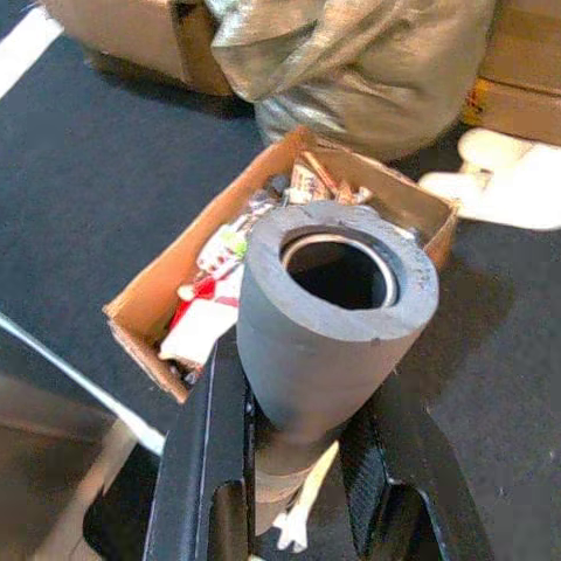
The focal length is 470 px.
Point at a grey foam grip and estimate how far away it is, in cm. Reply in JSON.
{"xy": [317, 357], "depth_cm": 6.2}
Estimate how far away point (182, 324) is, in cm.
75.2
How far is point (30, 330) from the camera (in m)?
1.00
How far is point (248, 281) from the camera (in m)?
0.07
